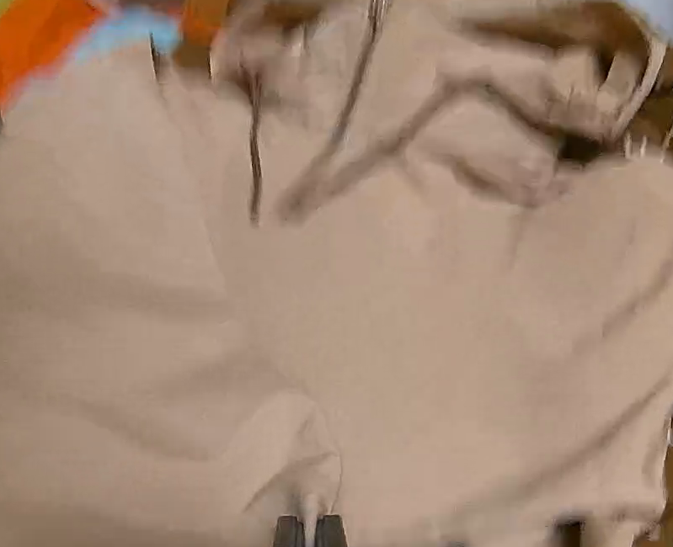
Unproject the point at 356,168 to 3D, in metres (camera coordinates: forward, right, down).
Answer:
(0.354, 0.012, -0.060)

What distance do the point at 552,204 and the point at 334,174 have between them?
120mm

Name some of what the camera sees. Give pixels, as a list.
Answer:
- beige zip-neck hooded pullover (219, 306)

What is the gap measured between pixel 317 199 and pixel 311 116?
0.08 m

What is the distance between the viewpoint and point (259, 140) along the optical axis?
378 millimetres

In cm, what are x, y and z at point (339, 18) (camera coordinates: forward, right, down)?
(40.9, 0.4, -17.7)

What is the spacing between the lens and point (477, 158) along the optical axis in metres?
0.36

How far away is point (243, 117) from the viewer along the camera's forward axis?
40.1 centimetres

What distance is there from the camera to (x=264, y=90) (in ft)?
1.36

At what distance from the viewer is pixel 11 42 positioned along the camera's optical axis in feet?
1.63

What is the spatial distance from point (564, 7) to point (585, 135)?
3.97 inches

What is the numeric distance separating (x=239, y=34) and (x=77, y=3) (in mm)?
204

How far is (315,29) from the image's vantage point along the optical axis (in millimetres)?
422

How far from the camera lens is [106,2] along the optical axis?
1.884 feet

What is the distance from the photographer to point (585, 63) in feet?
1.20
